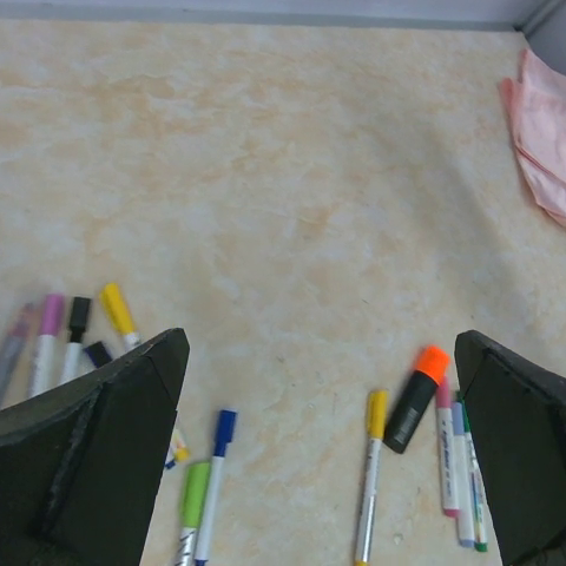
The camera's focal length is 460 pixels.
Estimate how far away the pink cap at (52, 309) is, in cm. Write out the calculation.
Actual span ≈ 2.9 cm
Endpoints: (48, 334), (56, 294)
Apparent span = √((56 − 48)² + (334 − 294)²) = 41 px
Depth = focal length × actual span / apparent span = 460 × 2.9 / 41 = 32.5 cm
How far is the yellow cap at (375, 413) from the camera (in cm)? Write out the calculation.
Actual span ≈ 3.9 cm
Endpoints: (374, 436), (378, 390)
Apparent span = √((378 − 374)² + (436 − 390)²) = 46 px
Depth = focal length × actual span / apparent span = 460 × 3.9 / 46 = 39.0 cm
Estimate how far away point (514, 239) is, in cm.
57.0
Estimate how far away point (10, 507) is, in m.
0.066
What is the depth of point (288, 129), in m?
0.484
